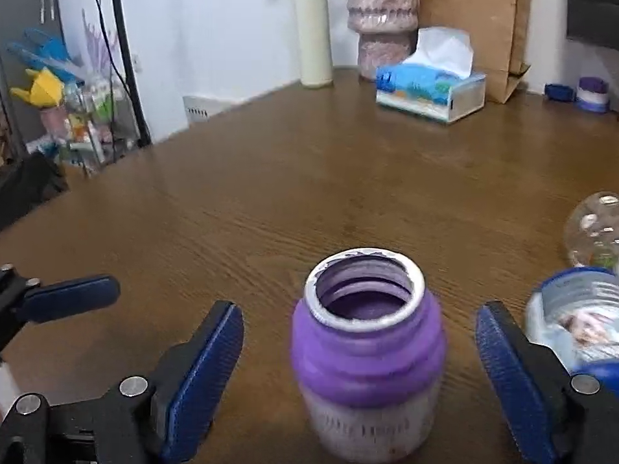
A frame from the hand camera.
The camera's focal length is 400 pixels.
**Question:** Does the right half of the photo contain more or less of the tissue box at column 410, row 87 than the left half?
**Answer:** more

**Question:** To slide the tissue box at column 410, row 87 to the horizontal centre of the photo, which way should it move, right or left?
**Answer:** left

